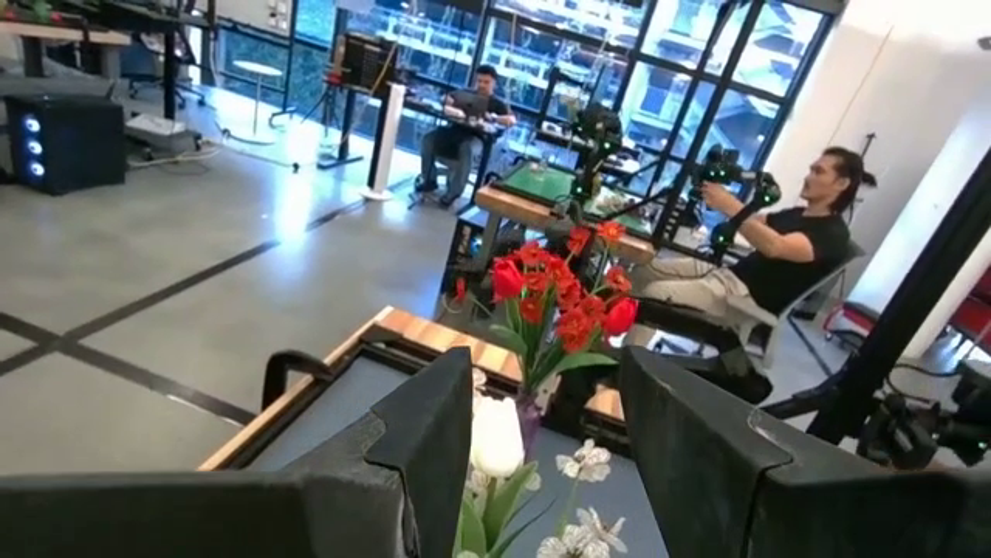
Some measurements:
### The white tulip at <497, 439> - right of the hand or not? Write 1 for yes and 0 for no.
0

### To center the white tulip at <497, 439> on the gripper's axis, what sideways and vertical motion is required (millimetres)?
12 to the left, 137 down

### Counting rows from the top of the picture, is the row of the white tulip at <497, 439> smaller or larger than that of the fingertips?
larger

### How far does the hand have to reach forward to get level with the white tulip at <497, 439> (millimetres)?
158

